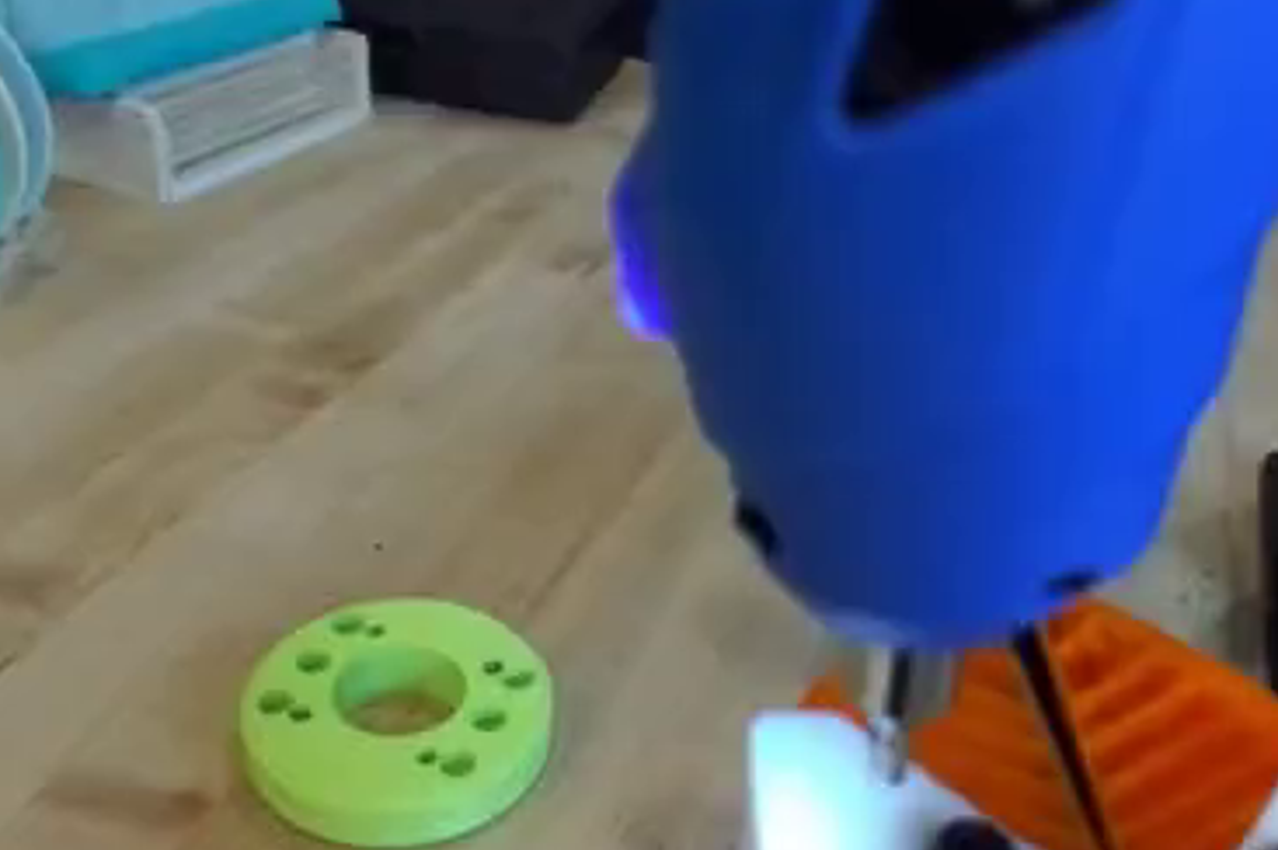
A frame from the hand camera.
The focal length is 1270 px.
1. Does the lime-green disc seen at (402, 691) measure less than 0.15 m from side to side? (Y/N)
Y
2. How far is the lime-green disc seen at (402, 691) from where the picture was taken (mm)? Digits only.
387
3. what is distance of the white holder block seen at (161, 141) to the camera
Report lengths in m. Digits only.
0.651
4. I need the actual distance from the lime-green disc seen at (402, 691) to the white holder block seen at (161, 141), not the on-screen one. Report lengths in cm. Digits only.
40.9
